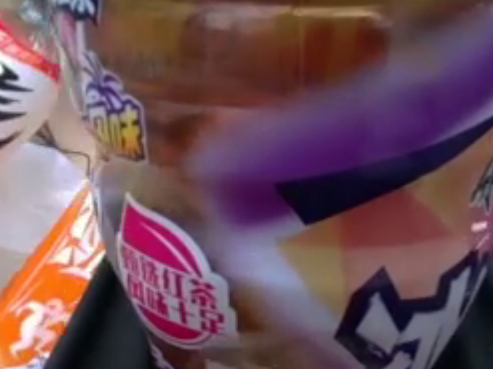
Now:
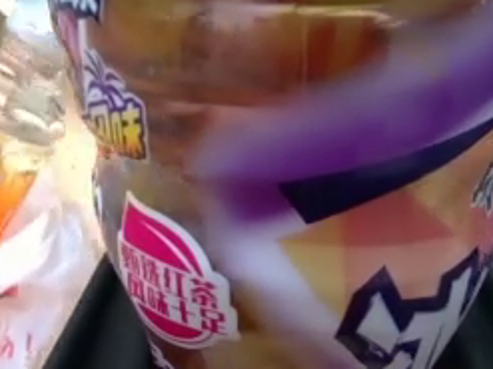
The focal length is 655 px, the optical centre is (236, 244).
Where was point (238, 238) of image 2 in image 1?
moved
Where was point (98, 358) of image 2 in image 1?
on the gripper
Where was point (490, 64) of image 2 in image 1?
on the gripper
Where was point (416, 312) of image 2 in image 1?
on the gripper
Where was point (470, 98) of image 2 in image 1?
on the gripper
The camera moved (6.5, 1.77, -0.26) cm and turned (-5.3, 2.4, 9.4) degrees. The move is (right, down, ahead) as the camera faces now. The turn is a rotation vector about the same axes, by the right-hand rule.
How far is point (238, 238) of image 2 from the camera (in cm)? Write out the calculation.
Same point in image 1: it moved, so can't triangulate
Estimated depth ≈ 6.7 cm
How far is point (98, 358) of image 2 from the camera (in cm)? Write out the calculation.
Same point in image 1: it moves with the camera, so can't triangulate
Estimated depth ≈ 8.8 cm
